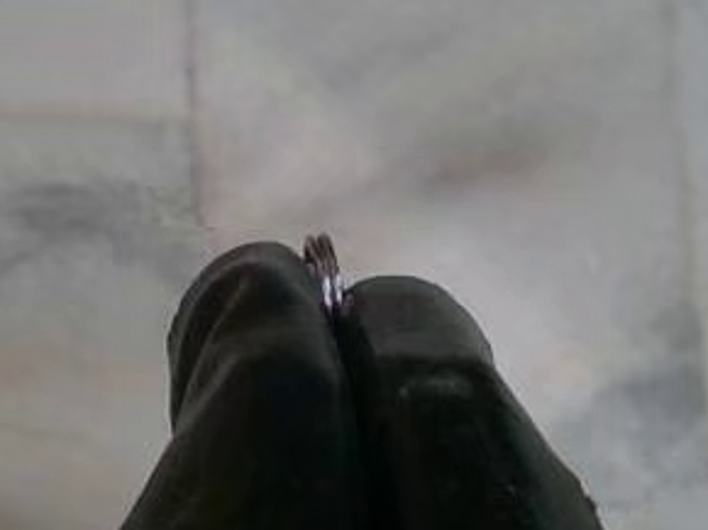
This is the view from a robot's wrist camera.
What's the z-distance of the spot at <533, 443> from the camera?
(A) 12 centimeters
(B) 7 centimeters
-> (B)
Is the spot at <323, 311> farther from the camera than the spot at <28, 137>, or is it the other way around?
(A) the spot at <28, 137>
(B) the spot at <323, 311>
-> (A)
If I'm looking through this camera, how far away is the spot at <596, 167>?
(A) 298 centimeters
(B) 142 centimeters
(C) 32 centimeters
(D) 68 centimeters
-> (D)
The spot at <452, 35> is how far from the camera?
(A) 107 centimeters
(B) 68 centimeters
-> (B)
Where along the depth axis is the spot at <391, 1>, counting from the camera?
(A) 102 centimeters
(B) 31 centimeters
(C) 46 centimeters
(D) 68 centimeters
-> (D)
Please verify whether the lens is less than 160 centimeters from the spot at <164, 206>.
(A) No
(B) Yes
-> (B)
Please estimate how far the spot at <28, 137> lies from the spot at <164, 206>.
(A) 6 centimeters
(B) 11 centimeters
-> (B)
